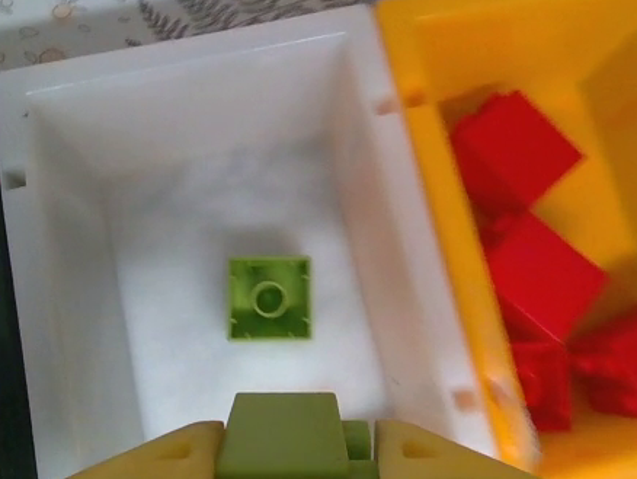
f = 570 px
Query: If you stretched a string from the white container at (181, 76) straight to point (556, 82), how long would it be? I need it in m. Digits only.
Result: 0.161
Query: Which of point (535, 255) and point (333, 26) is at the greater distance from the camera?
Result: point (535, 255)
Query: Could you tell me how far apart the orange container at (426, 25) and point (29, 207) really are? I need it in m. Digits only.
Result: 0.133
